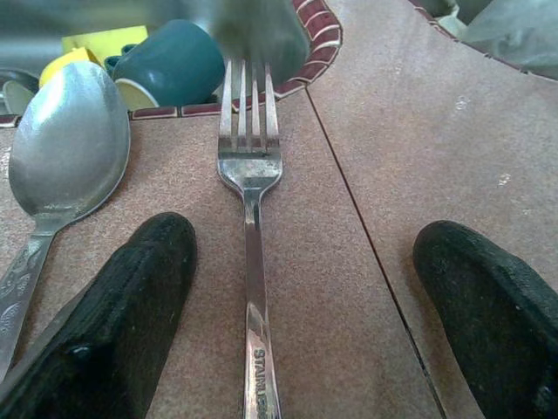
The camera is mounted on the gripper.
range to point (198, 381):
0.085 m.
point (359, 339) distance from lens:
0.096 m.
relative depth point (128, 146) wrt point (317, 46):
-0.078 m.
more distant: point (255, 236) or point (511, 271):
Point (255, 236).
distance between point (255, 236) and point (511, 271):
0.067 m.
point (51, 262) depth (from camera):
0.100 m.
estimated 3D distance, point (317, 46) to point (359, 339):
0.160 m.
